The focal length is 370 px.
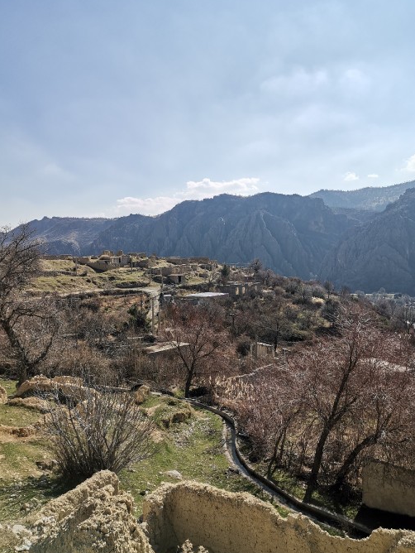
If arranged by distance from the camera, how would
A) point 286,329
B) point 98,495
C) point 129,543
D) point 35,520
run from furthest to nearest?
point 286,329, point 35,520, point 98,495, point 129,543

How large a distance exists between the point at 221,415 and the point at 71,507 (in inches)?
514

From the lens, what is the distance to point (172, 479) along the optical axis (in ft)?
36.5

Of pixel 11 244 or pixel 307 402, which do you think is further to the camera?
pixel 11 244

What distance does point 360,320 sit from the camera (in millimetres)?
11185

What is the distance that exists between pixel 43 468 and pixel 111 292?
43.7 m

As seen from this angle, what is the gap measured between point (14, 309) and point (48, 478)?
10846 millimetres

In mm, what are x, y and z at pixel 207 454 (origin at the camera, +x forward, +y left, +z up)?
(14299, 12, -6954)

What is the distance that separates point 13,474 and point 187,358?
59.2 ft

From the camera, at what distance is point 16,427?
1153 cm

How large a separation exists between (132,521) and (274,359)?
25859 mm

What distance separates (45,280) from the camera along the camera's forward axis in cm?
5182

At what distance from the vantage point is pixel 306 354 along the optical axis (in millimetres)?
13552

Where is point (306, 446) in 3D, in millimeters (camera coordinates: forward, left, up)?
(14008, -3793, -6538)

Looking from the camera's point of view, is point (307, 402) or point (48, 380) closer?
point (307, 402)

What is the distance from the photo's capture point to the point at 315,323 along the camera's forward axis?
173 ft

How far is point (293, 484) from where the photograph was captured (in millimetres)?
12428

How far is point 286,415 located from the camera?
12.8m

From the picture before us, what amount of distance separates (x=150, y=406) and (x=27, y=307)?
7.77 meters

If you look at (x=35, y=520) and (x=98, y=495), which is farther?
(x=35, y=520)

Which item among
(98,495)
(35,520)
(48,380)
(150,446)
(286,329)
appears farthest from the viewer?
(286,329)

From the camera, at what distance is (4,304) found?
17.0 metres

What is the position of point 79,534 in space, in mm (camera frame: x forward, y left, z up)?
(4525, 1567, -3169)
